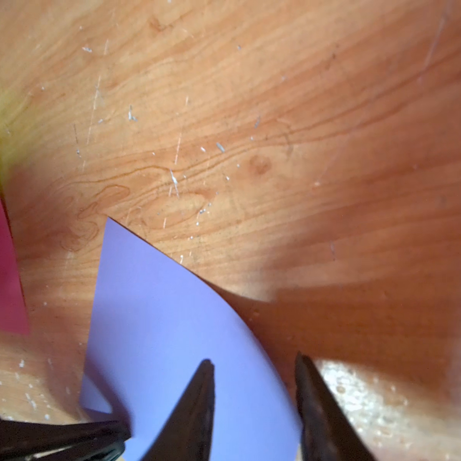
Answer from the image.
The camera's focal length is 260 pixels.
From the look of it, the paper at 164,324 is 14.4 cm from the camera.
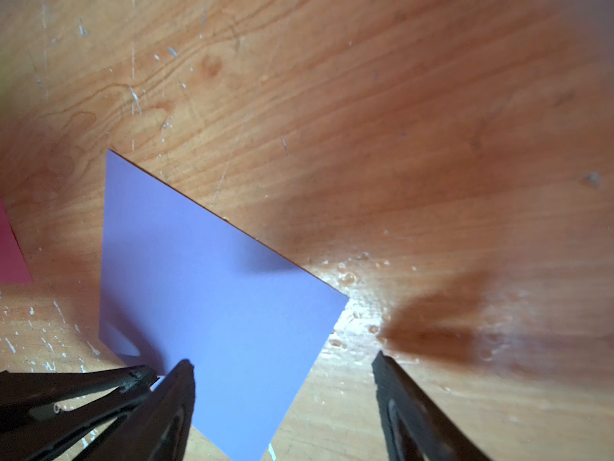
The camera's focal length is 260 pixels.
From the look of it, the paper at 205,298 is 14.1 cm from the camera.
